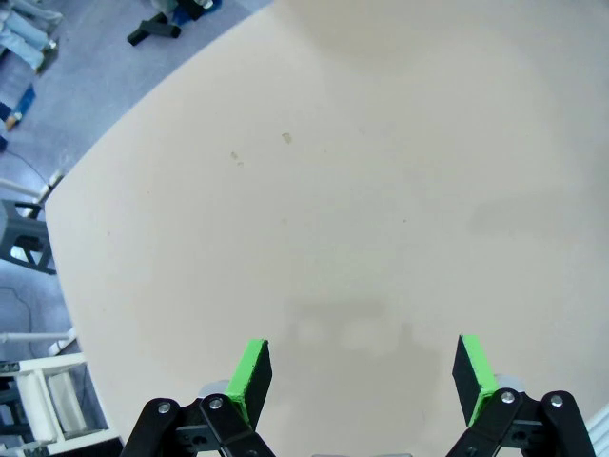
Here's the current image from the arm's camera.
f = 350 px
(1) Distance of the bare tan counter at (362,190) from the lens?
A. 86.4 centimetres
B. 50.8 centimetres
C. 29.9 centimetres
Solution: C. 29.9 centimetres
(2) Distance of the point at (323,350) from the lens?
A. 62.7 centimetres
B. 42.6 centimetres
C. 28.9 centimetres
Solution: C. 28.9 centimetres
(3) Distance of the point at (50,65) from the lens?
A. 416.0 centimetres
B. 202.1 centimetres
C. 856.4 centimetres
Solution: B. 202.1 centimetres
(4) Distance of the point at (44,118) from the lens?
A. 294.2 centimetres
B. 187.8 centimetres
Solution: B. 187.8 centimetres
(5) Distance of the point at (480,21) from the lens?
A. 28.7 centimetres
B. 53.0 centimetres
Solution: A. 28.7 centimetres
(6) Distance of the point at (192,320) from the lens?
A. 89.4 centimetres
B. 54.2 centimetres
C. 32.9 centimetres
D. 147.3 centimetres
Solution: C. 32.9 centimetres
